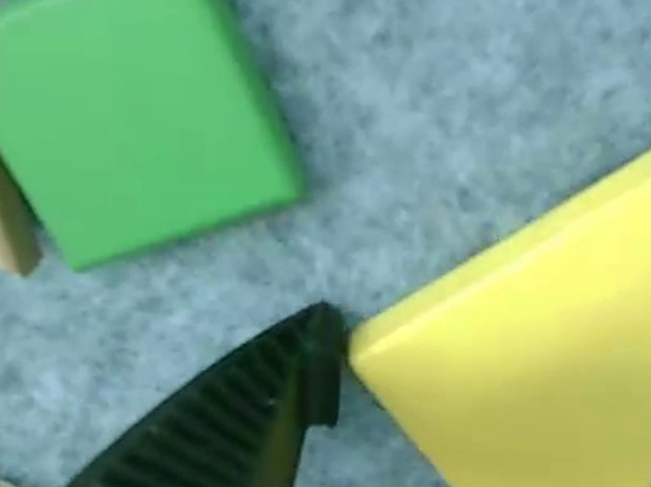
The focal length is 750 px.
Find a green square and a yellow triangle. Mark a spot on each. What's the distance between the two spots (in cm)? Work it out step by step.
Green square: pixel (111, 84), depth: about 9.2 cm
Yellow triangle: pixel (534, 371), depth: about 10.6 cm
Gap in the image plane: about 6.7 cm
Depth gap = 10.6 - 9.2 = 1.4 cm
Straight-line distance = sqrt(gap in the image plane^2 + depth gap^2) = sqrt(6.7^2 + 1.4^2) = 6.8 cm
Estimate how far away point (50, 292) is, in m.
0.116
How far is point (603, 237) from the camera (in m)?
0.098
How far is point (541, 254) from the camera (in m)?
0.099
